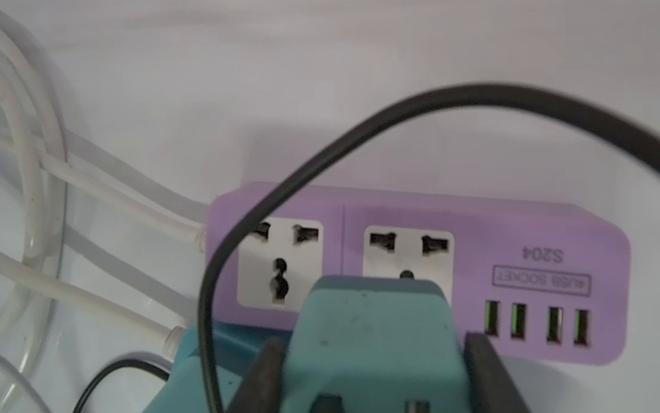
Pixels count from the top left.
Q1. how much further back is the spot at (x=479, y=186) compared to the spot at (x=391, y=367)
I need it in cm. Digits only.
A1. 8.2

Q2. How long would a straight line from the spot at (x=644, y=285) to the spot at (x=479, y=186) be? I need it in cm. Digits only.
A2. 7.7

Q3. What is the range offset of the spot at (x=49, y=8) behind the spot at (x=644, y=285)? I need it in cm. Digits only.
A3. 3.1

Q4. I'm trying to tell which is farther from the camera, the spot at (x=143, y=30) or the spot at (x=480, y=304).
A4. spot at (x=143, y=30)

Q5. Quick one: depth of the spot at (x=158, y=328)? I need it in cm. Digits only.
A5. 20.7

